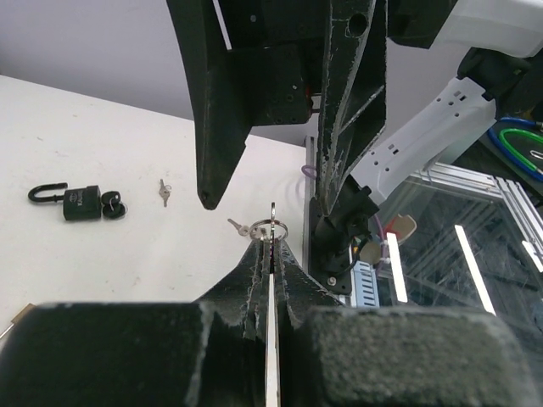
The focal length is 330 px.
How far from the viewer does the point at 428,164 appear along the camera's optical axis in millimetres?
812

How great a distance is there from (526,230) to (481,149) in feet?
1.167

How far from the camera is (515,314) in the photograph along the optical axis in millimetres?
575

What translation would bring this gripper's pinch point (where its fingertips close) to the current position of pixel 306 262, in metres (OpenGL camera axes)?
(0.057, -0.074, -0.400)

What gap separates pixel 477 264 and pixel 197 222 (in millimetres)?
533

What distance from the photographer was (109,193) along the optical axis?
0.522 m

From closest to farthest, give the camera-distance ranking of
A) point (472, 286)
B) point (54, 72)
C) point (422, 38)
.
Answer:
point (422, 38), point (472, 286), point (54, 72)

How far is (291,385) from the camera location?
5.4cm

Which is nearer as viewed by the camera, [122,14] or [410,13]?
[410,13]

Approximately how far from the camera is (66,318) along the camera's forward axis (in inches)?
1.30

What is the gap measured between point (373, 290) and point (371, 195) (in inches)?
6.90

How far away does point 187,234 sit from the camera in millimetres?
530

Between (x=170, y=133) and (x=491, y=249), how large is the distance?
0.700m

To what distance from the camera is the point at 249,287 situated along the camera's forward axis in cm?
8.9

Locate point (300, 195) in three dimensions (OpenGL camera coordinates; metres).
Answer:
(0.056, 0.022, -0.651)

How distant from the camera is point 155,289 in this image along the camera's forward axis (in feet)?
1.503

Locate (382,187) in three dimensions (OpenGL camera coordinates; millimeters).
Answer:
(151, 26, -456)

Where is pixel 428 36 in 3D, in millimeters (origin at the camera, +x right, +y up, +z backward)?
(117, 128, -247)

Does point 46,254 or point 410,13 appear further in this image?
point 46,254

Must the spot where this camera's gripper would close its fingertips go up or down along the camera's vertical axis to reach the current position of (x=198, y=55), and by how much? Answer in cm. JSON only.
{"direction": "up", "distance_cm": 9.0}

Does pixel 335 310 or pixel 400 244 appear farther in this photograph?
pixel 400 244

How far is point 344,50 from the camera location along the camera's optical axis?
0.138 meters

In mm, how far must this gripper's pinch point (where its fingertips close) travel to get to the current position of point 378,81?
99

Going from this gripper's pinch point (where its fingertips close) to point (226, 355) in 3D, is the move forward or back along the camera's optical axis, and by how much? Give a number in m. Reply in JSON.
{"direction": "back", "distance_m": 0.106}

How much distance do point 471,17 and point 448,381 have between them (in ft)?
1.180

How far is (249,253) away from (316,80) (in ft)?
0.394

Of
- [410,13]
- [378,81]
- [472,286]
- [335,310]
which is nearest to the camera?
[335,310]
